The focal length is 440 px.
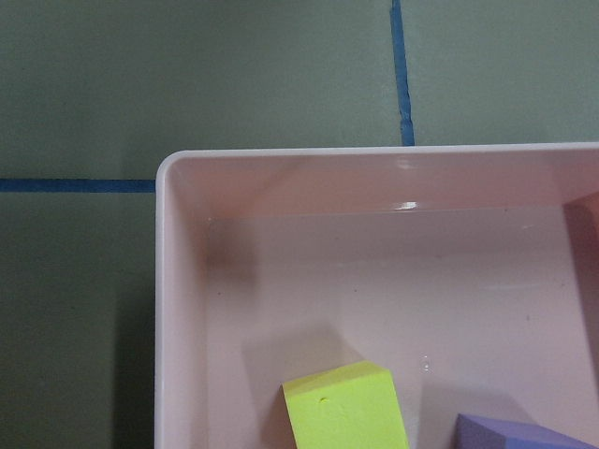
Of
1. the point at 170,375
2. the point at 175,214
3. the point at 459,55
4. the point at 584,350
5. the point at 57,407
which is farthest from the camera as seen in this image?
the point at 459,55

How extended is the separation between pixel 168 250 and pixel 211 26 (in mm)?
224

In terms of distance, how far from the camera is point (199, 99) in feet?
1.119

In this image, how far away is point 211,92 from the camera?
0.343 meters

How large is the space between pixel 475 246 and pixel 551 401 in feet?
0.399

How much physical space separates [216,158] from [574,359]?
0.293 metres

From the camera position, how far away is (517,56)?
37.5 centimetres

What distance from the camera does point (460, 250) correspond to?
0.329 meters

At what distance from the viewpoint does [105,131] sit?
0.329 m

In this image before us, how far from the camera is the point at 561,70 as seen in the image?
376 mm

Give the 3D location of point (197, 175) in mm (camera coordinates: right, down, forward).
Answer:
(-57, -29, 243)

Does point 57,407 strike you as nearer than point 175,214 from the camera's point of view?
No

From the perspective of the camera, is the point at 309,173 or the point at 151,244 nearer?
the point at 309,173

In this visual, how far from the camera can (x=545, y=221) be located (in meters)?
0.340

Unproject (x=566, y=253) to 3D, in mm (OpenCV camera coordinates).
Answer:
(206, 20, 336)

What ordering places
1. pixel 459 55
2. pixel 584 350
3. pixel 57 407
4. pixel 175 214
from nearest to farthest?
pixel 175 214
pixel 57 407
pixel 584 350
pixel 459 55

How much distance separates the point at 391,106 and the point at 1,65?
1.008ft

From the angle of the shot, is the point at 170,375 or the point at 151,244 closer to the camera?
the point at 170,375

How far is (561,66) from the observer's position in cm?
37.7

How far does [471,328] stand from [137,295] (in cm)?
24.0

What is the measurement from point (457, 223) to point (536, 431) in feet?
0.489

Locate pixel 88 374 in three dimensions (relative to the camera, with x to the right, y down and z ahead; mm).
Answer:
(-142, 99, 292)

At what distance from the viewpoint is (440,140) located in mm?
351
